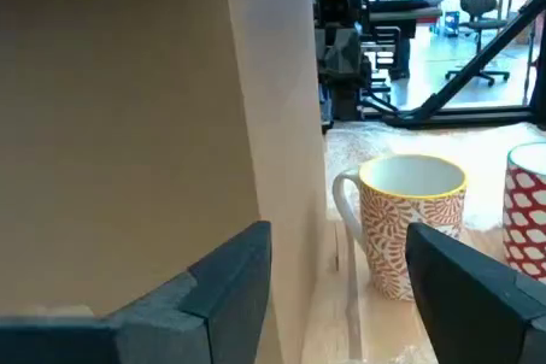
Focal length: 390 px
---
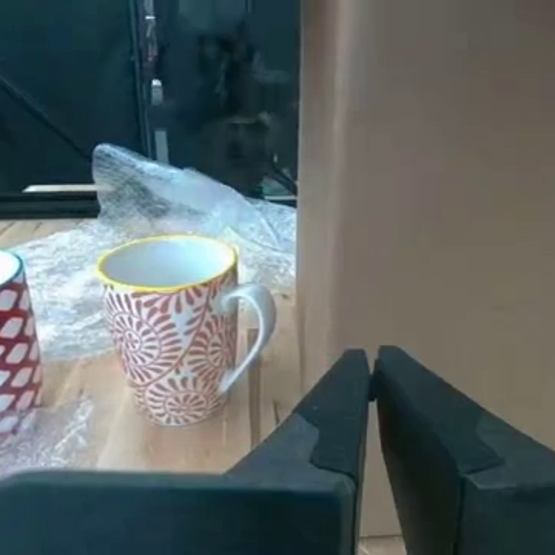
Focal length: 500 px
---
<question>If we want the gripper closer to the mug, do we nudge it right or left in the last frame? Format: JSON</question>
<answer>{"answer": "left"}</answer>
